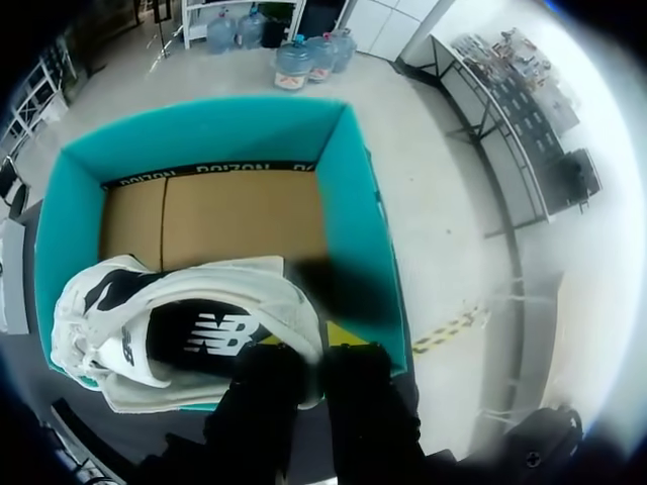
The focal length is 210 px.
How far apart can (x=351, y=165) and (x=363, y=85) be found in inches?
79.36

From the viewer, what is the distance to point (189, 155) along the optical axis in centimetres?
24.0

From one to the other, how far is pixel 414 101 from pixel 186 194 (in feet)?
7.94

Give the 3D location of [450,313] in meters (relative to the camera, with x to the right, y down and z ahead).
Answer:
(0.995, 0.514, 1.307)

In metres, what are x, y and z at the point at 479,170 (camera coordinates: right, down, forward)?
(1.841, -0.843, 1.784)

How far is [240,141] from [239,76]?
1732 millimetres

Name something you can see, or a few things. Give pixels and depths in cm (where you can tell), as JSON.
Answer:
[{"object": "shoe", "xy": [183, 334]}, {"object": "shoebox", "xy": [349, 193], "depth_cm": 23.4}]

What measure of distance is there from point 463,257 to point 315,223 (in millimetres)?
1638

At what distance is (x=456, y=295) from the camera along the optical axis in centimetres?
135.0

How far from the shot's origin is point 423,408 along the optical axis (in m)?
1.10

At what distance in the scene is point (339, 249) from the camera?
0.911ft

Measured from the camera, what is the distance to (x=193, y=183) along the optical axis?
287mm

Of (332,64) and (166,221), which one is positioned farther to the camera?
(332,64)

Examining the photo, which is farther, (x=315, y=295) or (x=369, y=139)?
(x=369, y=139)

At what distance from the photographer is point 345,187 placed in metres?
0.24

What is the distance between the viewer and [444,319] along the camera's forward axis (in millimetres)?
1285

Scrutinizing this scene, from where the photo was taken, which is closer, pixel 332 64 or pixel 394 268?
pixel 394 268

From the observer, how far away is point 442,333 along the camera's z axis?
1.26 meters
